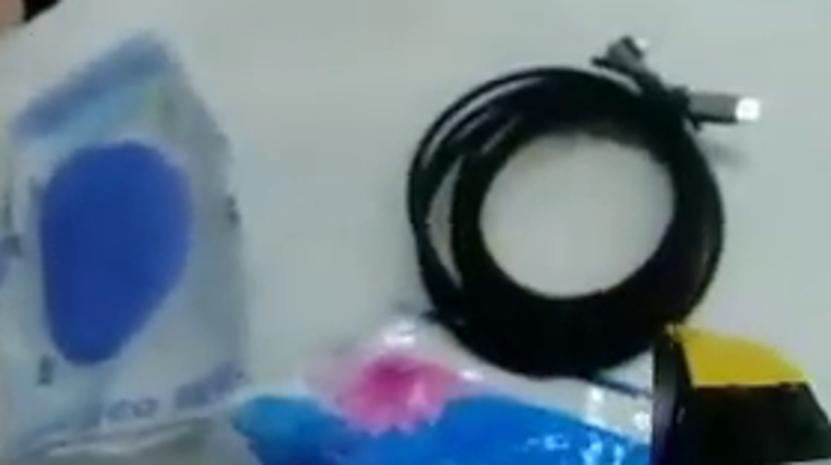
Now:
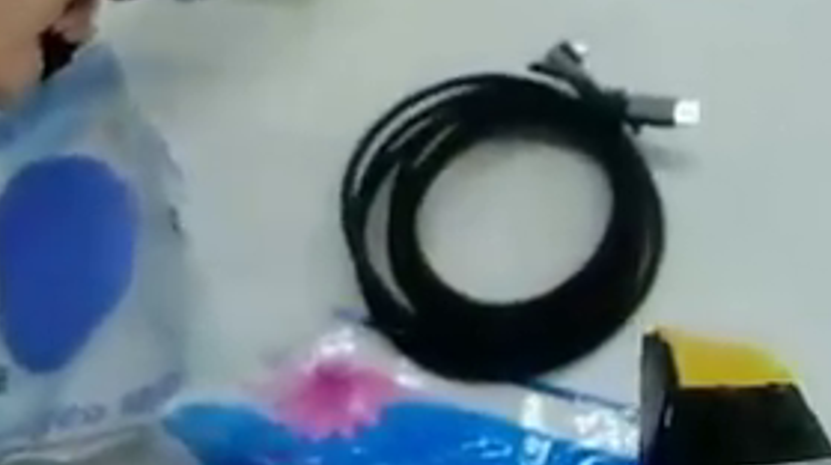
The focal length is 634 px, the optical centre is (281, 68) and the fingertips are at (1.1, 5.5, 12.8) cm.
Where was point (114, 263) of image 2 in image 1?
[167, 253]
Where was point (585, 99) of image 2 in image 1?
[647, 95]
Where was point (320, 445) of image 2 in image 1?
[379, 440]
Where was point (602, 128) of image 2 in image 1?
[665, 125]
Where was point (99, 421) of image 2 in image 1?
[152, 415]
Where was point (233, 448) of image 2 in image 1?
[300, 442]
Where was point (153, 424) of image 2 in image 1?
[211, 417]
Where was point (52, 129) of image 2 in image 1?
[101, 115]
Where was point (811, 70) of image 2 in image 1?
out of view
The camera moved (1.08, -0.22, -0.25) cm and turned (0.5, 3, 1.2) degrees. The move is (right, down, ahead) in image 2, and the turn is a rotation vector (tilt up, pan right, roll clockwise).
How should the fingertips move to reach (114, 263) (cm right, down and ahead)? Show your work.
In image 1: (167, 253)
Lens distortion: too large to triangulate
Depth ~ 23.3 cm
Right of the camera ~ -6.5 cm
Down from the camera ~ 7.6 cm
Offset = (right, down, depth) - fingertips = (-6.5, 7.6, 23.3) - (1.1, 5.5, 12.8) = (-7.6, 2.1, 10.5) cm
Is that point where the fingertips would close? no
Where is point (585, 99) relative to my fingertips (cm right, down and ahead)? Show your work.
In image 1: (647, 95)
Lens distortion: too large to triangulate
Depth ~ 20.1 cm
Right of the camera ~ 10.5 cm
Down from the camera ~ 1.1 cm
Offset = (right, down, depth) - fingertips = (10.5, 1.1, 20.1) - (1.1, 5.5, 12.8) = (9.4, -4.4, 7.3) cm
Is that point where the fingertips would close? no
